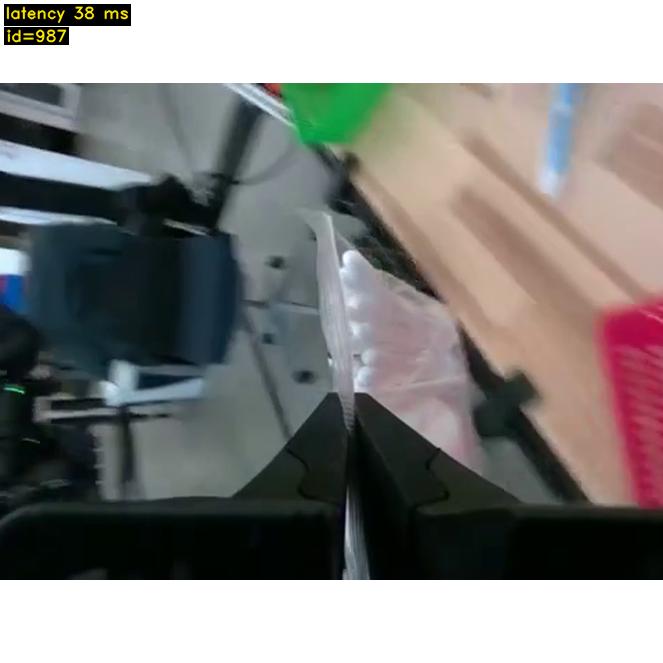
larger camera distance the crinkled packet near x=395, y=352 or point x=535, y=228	point x=535, y=228
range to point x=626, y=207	275 mm
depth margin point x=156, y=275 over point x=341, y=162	1283 mm
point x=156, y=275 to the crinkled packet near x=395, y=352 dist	1812 mm
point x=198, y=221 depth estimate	764 mm
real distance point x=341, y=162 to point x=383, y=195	80 mm
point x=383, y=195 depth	450 mm
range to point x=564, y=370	299 mm
